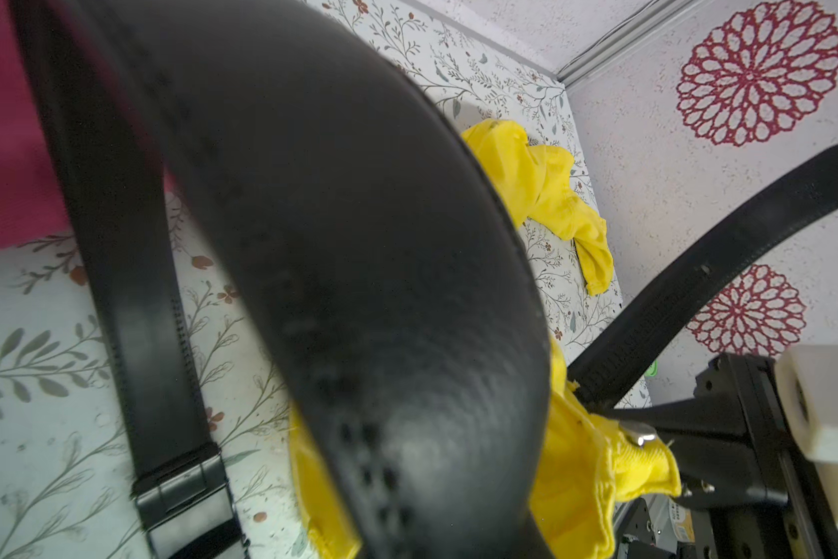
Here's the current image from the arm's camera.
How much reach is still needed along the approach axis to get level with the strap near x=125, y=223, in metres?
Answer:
The strap near x=125, y=223: 0.110 metres.
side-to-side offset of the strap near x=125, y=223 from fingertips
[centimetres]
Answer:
Should be 18.2 centimetres to the left.
